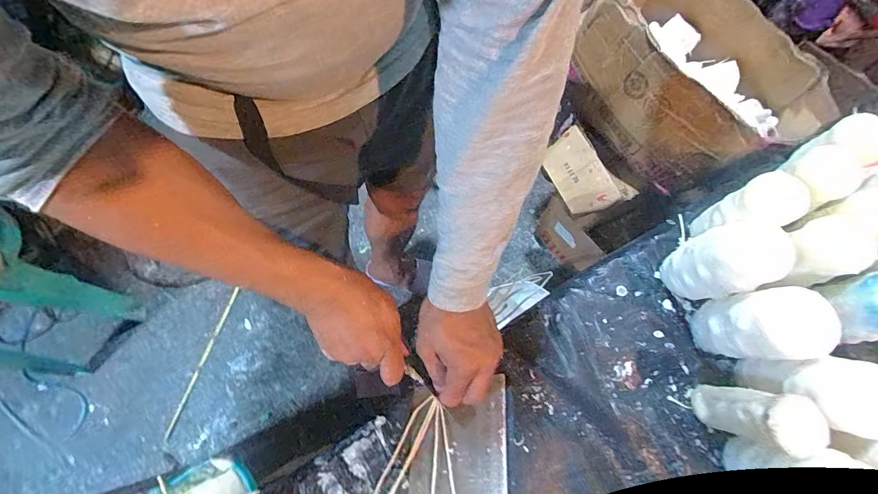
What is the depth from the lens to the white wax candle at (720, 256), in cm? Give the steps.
Edge pixels: (659, 275), (794, 245)
Physical size across the line of sight ≈ 14.3 cm
Size in the image = sqrt((794 - 659)^2 + (275 - 245)^2) = 138 px
Focal length ≈ 390 px
Distance = focal length * physical size / size in the image = 390 * 14.3 / 138 = 40.4 cm
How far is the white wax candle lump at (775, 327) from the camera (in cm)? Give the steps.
Edge pixels: (689, 324), (841, 324)
Physical size across the line of sight ≈ 14.5 cm
Size in the image = 841 - 689 = 152 px
Distance = focal length * physical size / size in the image = 390 * 14.5 / 152 = 37.2 cm
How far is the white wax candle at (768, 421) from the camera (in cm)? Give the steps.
Edge pixels: (692, 410), (830, 430)
Physical size across the line of sight ≈ 12.9 cm
Size in the image = sqrt((830 - 692)^2 + (430 - 410)^2) = 139 px
Distance = focal length * physical size / size in the image = 390 * 12.9 / 139 = 36.2 cm
